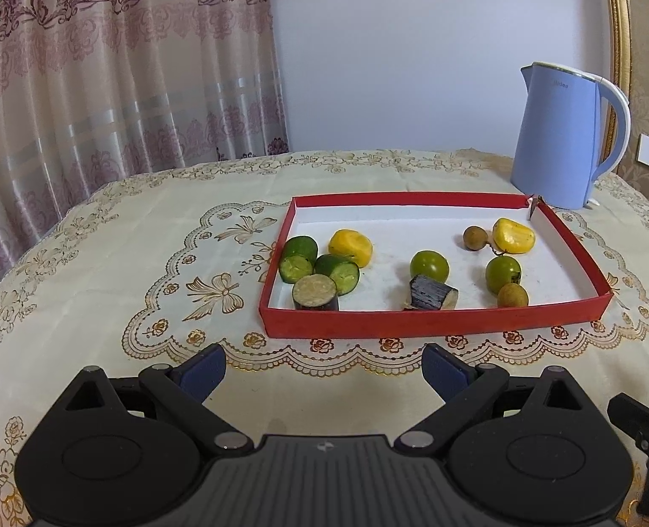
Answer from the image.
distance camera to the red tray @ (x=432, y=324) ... 21.8 centimeters
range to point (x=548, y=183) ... 40.0 centimeters
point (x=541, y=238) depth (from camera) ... 32.1 centimeters
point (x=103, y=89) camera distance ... 60.9 centimeters
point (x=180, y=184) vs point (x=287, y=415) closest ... Point (x=287, y=415)
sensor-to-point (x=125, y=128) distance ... 72.9 centimeters
